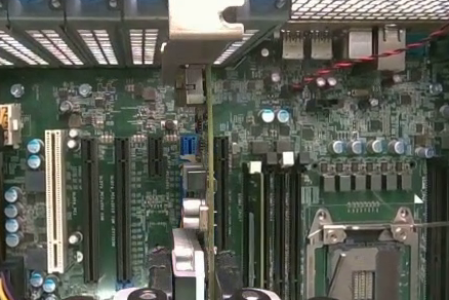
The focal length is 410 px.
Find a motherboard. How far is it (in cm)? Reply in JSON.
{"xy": [324, 159], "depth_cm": 26.0}
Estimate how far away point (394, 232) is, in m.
0.26
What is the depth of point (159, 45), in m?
0.19
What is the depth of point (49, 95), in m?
0.25
